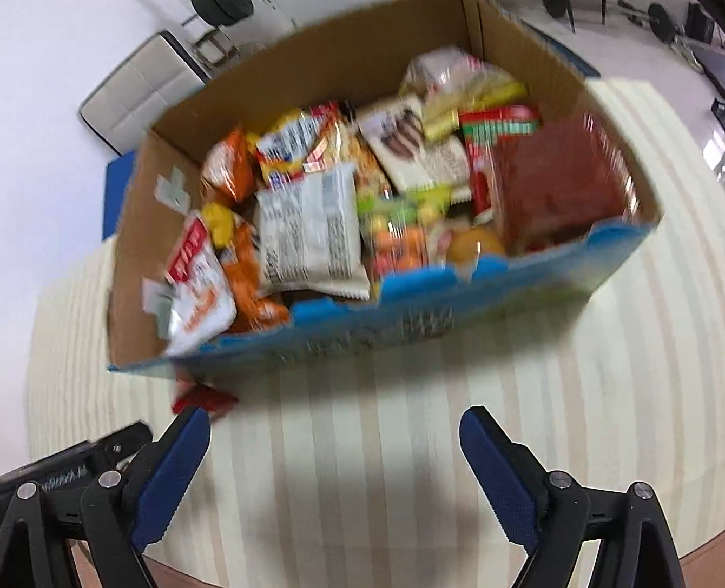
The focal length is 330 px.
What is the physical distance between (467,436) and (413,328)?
0.09 meters

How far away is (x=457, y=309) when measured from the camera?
16.3cm

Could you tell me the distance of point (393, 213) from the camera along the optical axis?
0.743 ft

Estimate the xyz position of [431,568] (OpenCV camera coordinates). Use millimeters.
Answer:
(56, 197, 177)

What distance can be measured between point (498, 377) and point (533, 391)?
0.091 ft

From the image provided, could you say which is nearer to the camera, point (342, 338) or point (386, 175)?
point (342, 338)

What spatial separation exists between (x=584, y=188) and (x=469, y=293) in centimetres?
8.6

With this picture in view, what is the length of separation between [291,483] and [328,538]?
0.05 meters

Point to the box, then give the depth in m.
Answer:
[336,58], 0.253 m

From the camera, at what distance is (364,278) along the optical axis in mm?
219

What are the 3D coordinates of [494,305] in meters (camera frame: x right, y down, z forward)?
(0.073, 0.005, 0.174)

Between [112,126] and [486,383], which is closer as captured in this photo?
[486,383]

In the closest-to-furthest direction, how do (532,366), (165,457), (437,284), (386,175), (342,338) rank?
(165,457) < (437,284) < (342,338) < (532,366) < (386,175)

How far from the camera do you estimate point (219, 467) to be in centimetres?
25.2

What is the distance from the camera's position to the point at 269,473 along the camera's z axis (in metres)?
0.24

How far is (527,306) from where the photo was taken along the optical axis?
197mm

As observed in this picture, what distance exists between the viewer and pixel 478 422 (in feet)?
0.33

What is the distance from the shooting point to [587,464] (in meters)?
0.17
